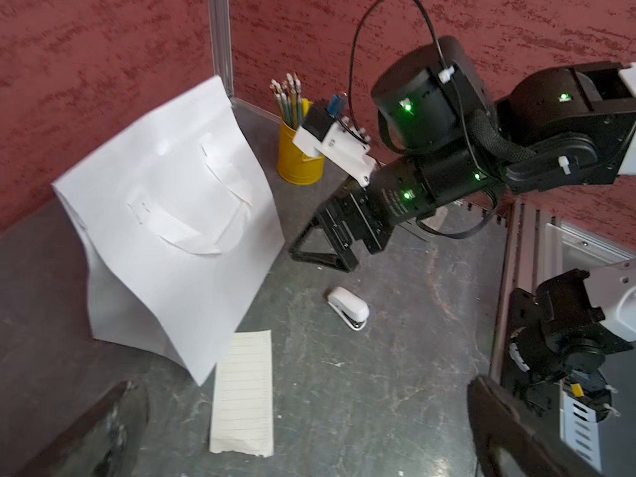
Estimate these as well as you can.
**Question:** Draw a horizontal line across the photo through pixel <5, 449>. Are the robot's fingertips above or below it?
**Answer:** Above.

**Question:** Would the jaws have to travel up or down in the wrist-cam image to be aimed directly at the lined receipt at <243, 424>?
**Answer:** Down.

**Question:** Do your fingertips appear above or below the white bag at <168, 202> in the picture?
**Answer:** Below.

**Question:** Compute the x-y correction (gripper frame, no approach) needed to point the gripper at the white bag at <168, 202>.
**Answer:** Left 14.1cm, then down 6.3cm.

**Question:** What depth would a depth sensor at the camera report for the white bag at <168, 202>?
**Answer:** 34.5cm.

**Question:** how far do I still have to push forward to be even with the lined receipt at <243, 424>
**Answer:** 17.5cm.

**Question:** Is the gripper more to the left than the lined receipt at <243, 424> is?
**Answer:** Nope.

